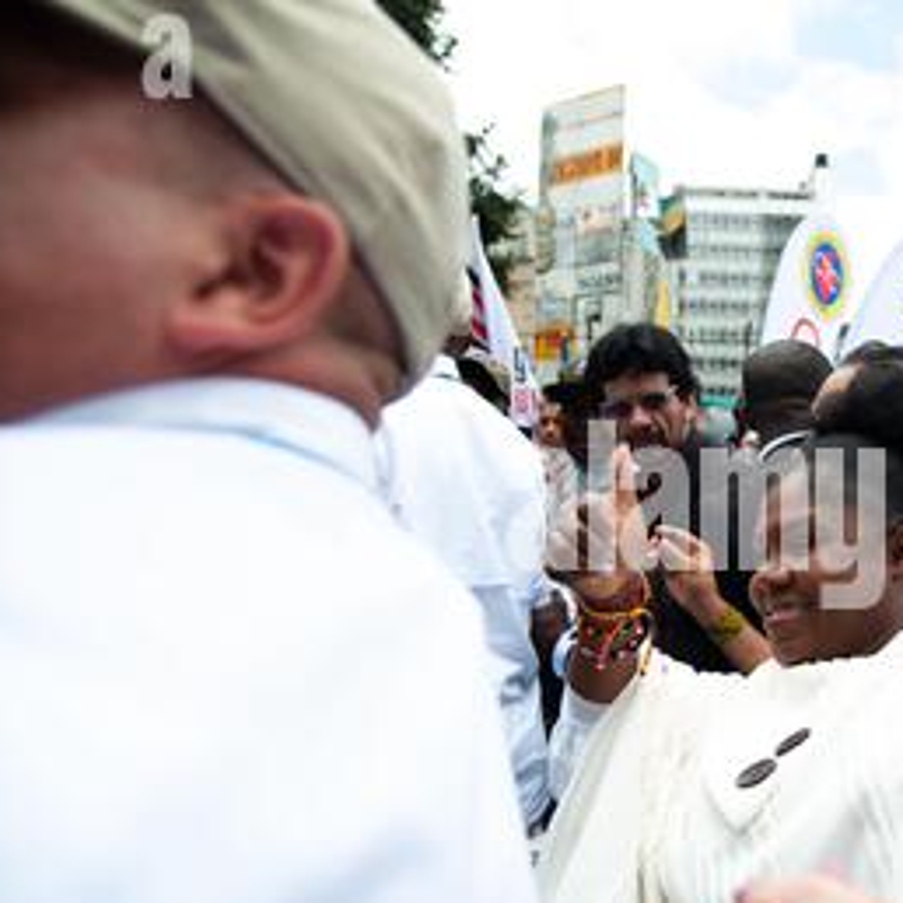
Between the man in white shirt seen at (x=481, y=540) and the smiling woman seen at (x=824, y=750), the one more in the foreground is the smiling woman.
